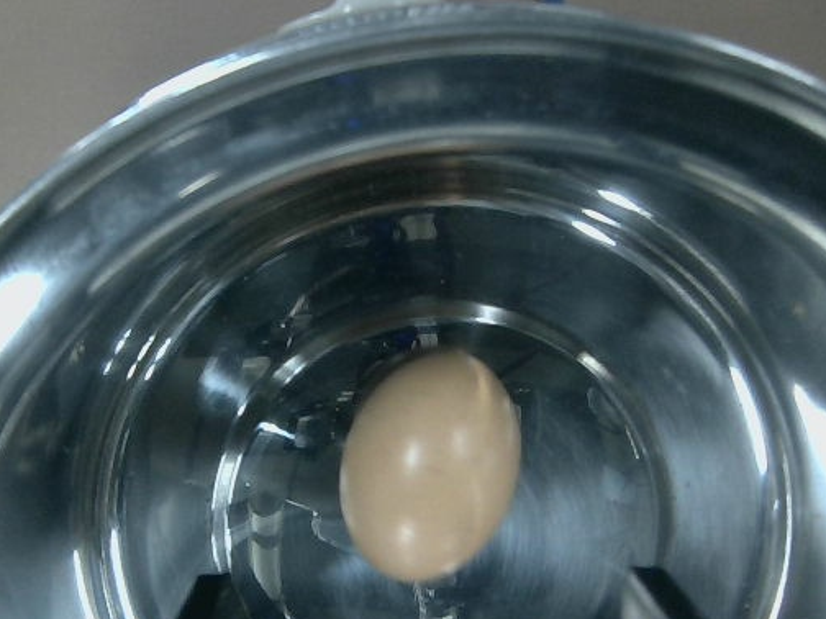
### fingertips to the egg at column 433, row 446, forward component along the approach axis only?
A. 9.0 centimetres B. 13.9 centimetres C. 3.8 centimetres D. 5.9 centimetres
C

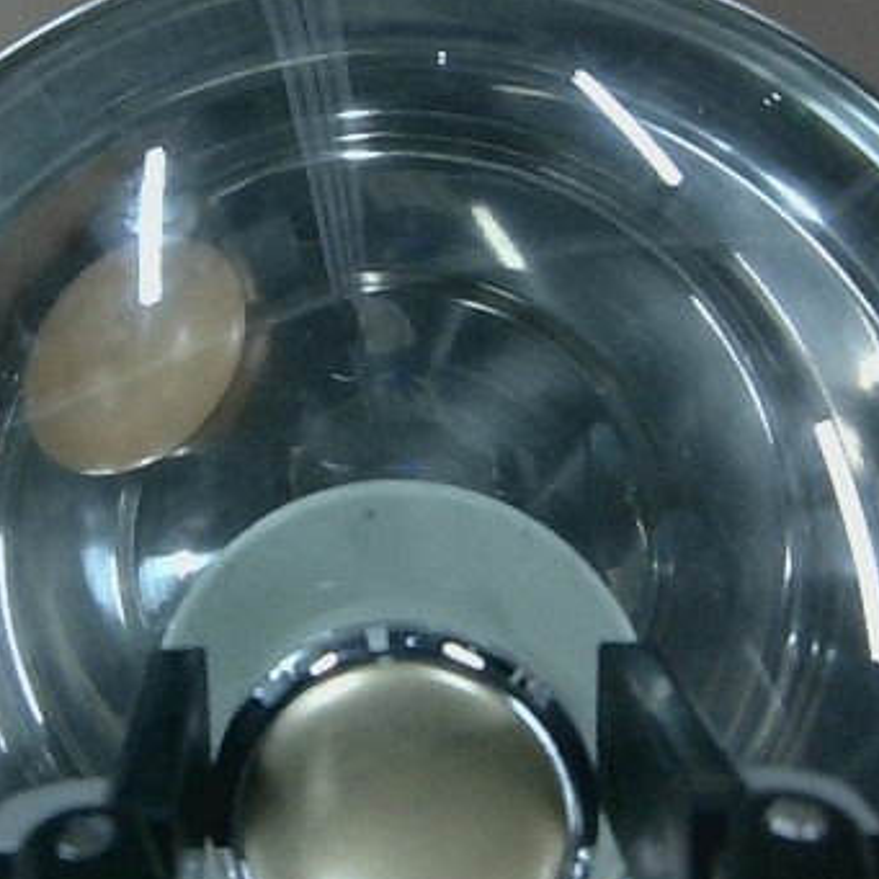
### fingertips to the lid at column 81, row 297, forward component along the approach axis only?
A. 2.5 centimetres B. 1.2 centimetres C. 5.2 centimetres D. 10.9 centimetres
D

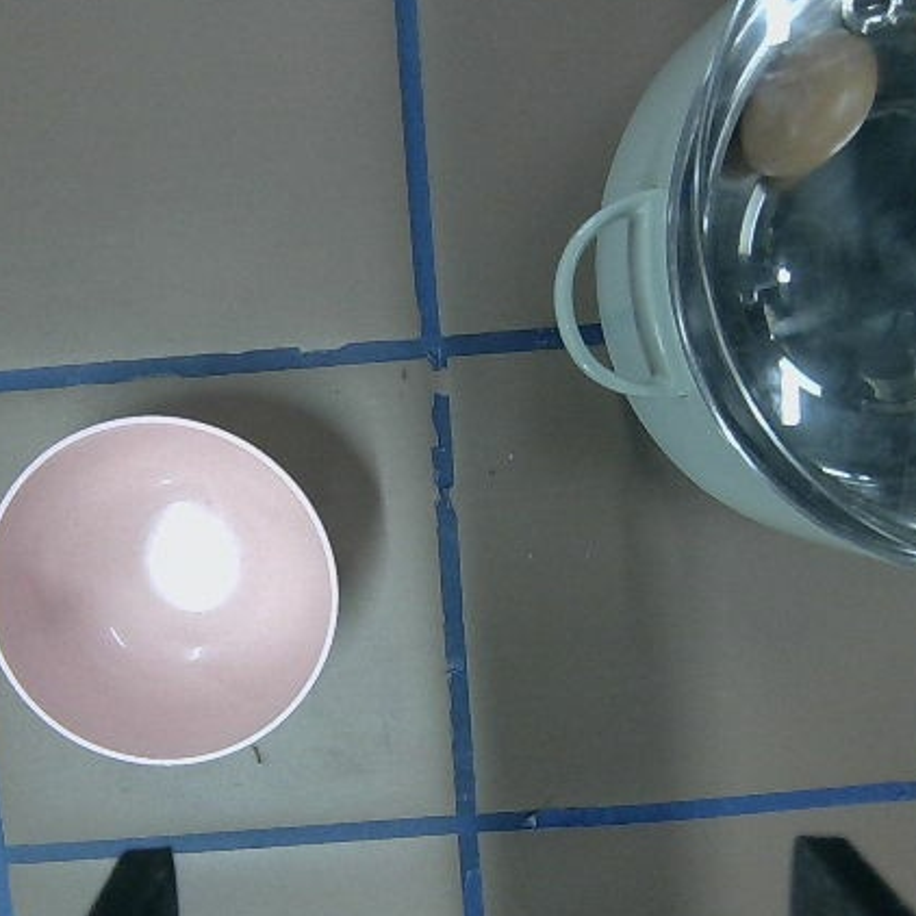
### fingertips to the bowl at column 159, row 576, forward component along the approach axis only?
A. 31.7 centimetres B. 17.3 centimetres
A

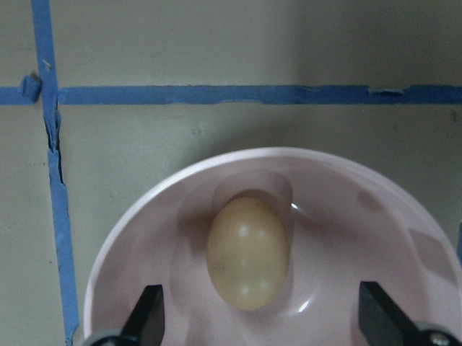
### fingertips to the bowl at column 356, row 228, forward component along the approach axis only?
0.8 centimetres

